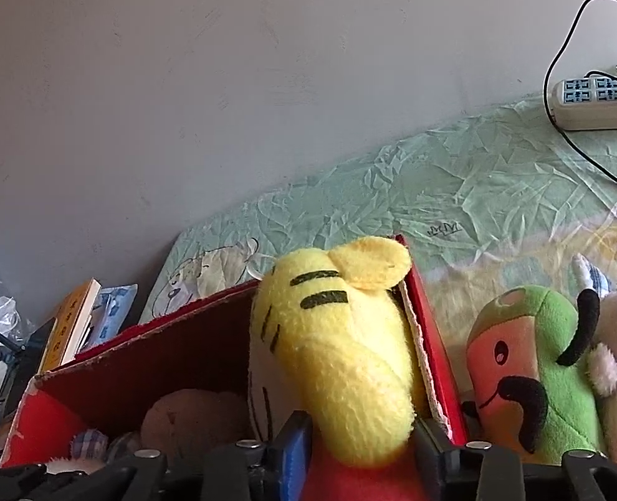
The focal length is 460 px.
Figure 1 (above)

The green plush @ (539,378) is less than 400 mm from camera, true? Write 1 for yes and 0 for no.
1
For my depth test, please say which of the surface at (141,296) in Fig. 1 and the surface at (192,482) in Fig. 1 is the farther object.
the surface at (141,296) in Fig. 1
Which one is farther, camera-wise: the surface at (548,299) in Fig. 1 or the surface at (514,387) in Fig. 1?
the surface at (548,299) in Fig. 1
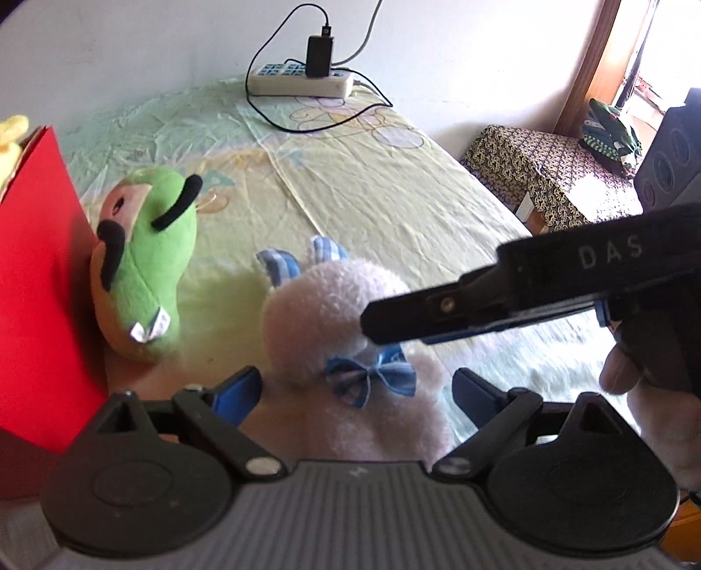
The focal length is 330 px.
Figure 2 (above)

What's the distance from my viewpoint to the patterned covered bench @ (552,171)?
around 706 mm
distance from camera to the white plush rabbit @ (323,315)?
around 130 mm
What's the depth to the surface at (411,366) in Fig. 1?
around 142 mm
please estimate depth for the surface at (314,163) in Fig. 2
around 322 mm
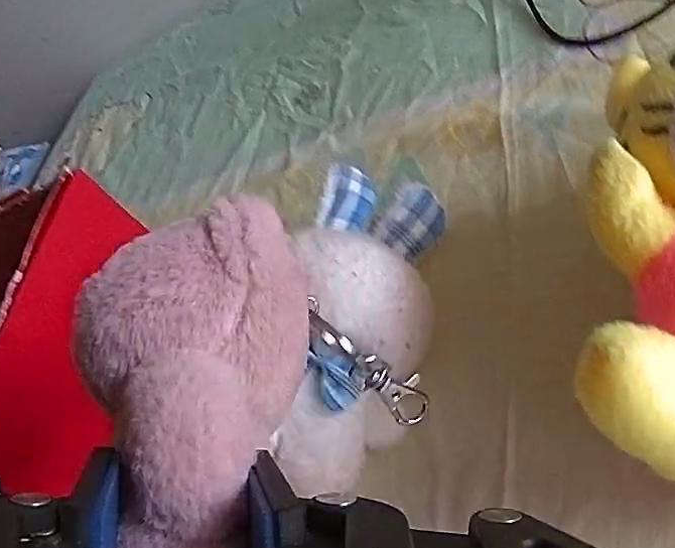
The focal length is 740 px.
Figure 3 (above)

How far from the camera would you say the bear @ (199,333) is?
around 144 mm
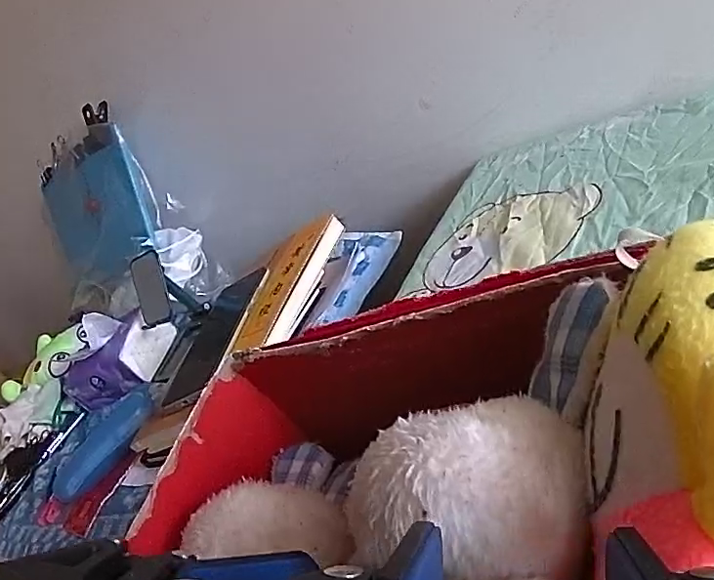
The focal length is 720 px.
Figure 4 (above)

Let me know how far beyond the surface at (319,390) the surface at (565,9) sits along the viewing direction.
around 240 mm
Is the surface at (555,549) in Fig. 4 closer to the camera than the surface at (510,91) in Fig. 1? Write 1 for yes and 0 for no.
1
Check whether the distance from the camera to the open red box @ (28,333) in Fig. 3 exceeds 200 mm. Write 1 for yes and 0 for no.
1
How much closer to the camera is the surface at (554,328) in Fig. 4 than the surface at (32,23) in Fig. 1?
300 mm
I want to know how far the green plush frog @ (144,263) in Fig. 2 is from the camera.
around 150 mm
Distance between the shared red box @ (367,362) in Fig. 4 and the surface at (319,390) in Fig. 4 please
around 42 mm
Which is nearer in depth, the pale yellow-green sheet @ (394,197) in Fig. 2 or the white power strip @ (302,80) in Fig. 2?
the pale yellow-green sheet
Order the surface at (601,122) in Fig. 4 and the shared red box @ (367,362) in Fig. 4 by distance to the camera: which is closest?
the shared red box @ (367,362) in Fig. 4
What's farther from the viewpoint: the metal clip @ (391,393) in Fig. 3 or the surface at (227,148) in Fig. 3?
the surface at (227,148) in Fig. 3
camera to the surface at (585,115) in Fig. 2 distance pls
around 891 mm
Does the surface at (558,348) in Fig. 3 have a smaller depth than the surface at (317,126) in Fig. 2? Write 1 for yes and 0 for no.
1
